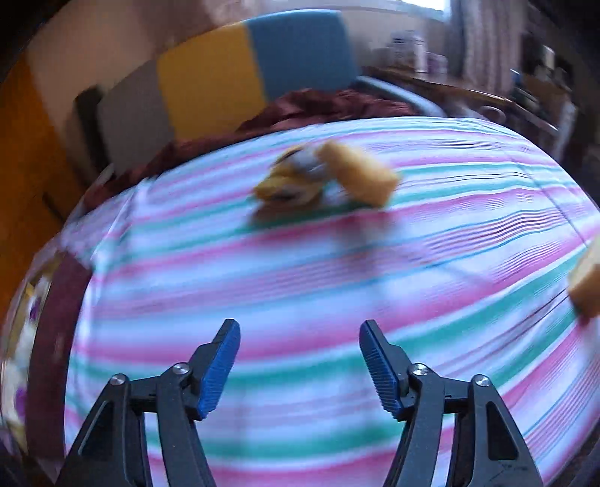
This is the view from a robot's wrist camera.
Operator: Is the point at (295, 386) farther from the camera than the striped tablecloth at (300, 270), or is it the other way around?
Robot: the striped tablecloth at (300, 270)
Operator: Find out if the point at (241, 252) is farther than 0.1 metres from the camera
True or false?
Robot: true
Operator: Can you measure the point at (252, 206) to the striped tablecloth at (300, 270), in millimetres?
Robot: 101 millimetres
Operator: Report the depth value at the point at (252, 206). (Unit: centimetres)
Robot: 23.3 centimetres
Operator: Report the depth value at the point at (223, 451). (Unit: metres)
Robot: 0.097 metres
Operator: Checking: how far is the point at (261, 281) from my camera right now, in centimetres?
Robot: 17.2 centimetres
